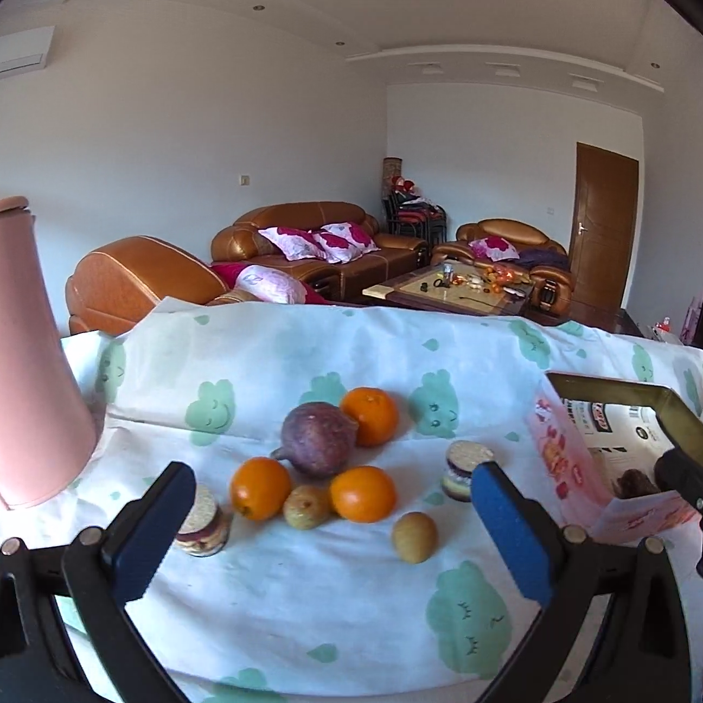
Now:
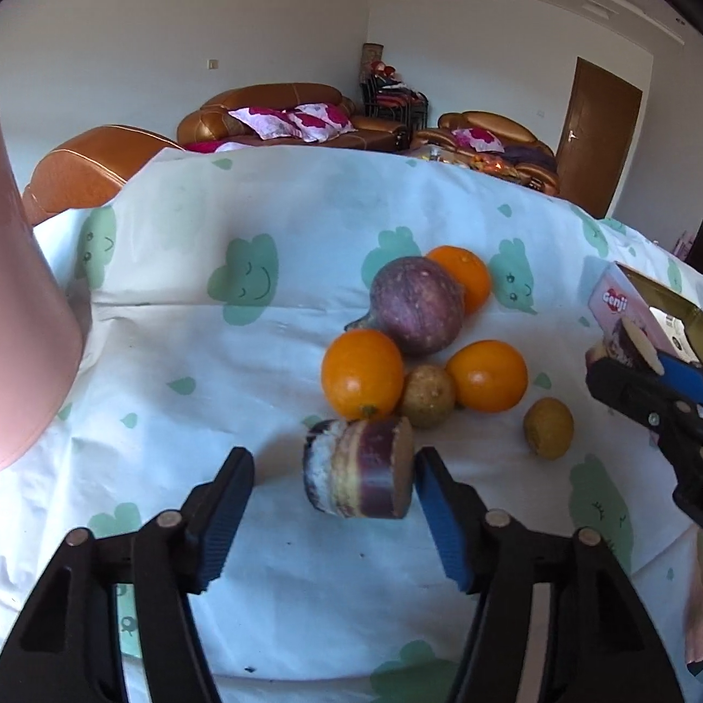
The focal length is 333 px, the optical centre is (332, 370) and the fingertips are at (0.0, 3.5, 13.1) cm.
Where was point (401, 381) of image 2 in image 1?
[283, 495]
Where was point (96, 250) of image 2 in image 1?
[111, 375]
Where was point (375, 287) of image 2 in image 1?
[283, 426]
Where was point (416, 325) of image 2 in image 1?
[303, 454]
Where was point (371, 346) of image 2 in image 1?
[263, 469]
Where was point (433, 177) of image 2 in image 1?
[365, 324]
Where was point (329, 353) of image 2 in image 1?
[237, 472]
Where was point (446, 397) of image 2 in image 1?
[314, 509]
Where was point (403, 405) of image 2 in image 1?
[283, 511]
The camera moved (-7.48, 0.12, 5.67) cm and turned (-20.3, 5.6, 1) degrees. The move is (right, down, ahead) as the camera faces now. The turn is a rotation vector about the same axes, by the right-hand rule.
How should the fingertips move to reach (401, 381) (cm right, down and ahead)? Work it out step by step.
Match in image 1: (283, 495)
Lens distortion: small
With the camera's turn undone = (283, 495) rotated by (20.3, -5.6, -1) degrees = (254, 374)
Parallax in x = 254 − 401 = -147 px
Pixels from centre = 254 − 332 = -78 px
Depth = (focal length × move right − pixels from centre × move ahead) / parallax = (333 × (-7.48) − (-78) × 5.67) / (-147) = (-2490.84 − (-442.26)) / (-147) = -2048.58 / (-147) = 13.9 cm
Right of the camera = (x − centre x) × depth / focal length = (401 − 332) × 13.9 / 333 = 2.9 cm
Down from the camera = (y − centre y) × depth / focal length = (381 − 370) × 13.9 / 333 = 0.5 cm
From the fingertips = (right, down, depth) − fingertips = (2.9, 0.5, 13.9) − (0.0, 3.5, 13.1) = (2.9, -3.0, 0.8) cm
Would closing now pinch that exact spot? no
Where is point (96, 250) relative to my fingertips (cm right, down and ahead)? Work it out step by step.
Match in image 1: (111, 375)
Lens distortion: too large to triangulate
Depth ≈ 17.5 cm
Right of the camera ≈ -16.2 cm
Down from the camera ≈ -8.2 cm
From the fingertips = (right, down, depth) − fingertips = (-16.2, -8.2, 17.5) − (0.0, 3.5, 13.1) = (-16.2, -11.7, 4.4) cm
Would closing now pinch that exact spot? no
